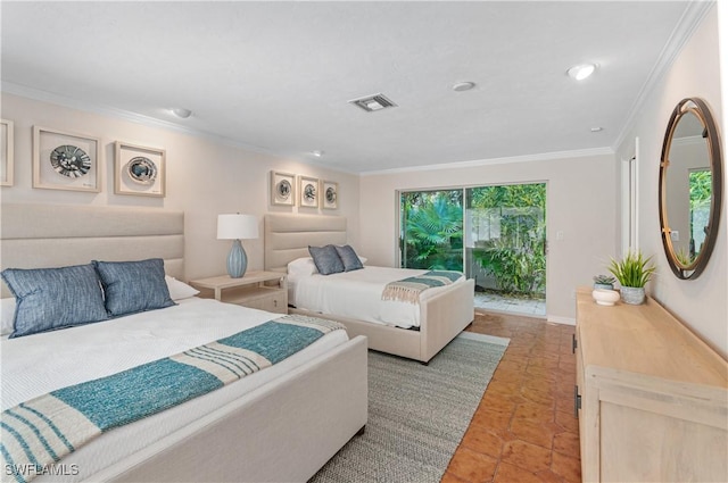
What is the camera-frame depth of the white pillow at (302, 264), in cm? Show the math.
Edges: (286, 271), (315, 267)
Real size across the view ≈ 37.1 cm
Apparent size = √((315 − 286)² + (271 − 267)²) = 29 px
Focal length ≈ 340 px
Distance from the camera = focal length × real size / apparent size = 340 × 37.1 / 29 = 435.0 cm
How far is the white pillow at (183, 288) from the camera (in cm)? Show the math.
Edges: (165, 276), (199, 293)
Real size across the view ≈ 33.1 cm
Apparent size = √((199 − 165)² + (293 − 276)²) = 38 px
Distance from the camera = focal length × real size / apparent size = 340 × 33.1 / 38 = 296.2 cm
